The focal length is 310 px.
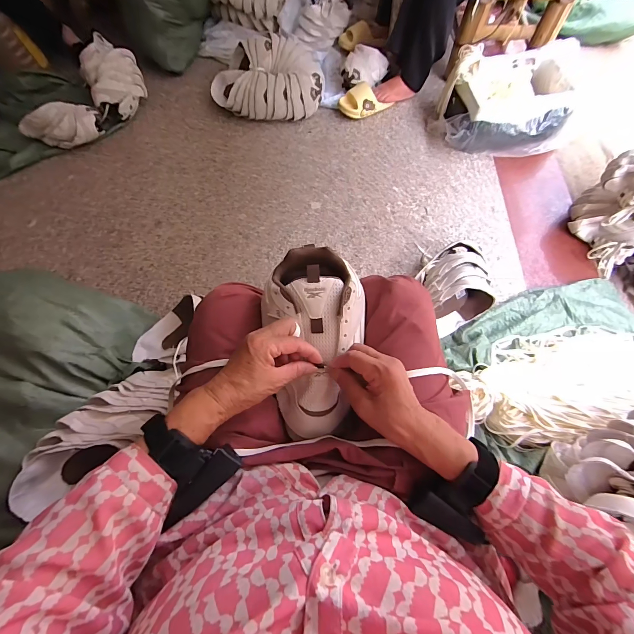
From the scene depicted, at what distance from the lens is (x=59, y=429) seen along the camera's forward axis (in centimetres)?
59.6

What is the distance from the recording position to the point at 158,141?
47.87 inches

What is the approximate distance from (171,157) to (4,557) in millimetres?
1269

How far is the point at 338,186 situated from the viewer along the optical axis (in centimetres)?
108.7

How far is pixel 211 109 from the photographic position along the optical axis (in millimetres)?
1246

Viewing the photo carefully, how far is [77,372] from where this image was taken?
66.9 centimetres

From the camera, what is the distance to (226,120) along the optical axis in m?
1.23

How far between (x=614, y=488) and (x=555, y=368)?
30.5 cm

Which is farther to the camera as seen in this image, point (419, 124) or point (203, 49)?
point (203, 49)

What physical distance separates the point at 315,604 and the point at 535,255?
108.5 centimetres

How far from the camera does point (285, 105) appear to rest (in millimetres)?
1163

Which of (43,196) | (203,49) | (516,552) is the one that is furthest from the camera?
(203,49)

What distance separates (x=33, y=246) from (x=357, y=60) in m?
1.33

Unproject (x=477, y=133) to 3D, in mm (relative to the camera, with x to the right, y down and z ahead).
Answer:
(546, -627, 1058)

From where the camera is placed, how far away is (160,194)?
3.627ft

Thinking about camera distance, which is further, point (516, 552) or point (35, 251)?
point (35, 251)

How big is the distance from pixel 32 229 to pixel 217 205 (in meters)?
0.61

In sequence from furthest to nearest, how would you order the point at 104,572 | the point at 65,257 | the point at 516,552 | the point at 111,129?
the point at 111,129 > the point at 65,257 > the point at 516,552 > the point at 104,572

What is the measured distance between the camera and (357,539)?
26.6 cm

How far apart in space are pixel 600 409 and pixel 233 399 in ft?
2.89

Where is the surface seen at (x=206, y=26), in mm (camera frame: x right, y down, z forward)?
(-520, -1371, 1464)

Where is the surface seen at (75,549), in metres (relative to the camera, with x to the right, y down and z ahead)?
(-0.186, 0.179, 0.238)
